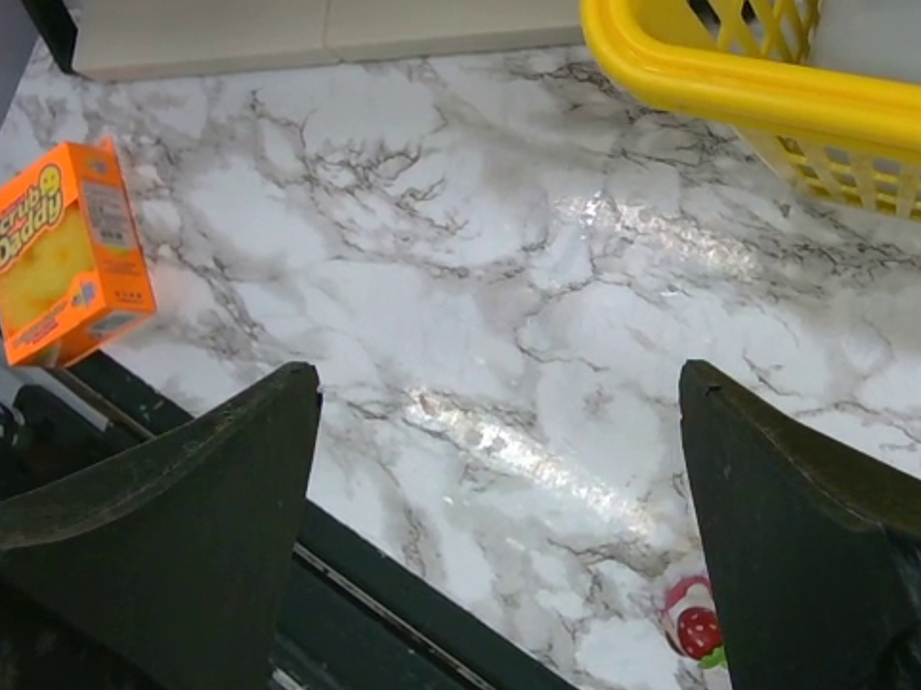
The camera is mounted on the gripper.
Fingertips to the marble at pixel x=497, y=381, what's the distance (centimetres)?

around 28.7 cm

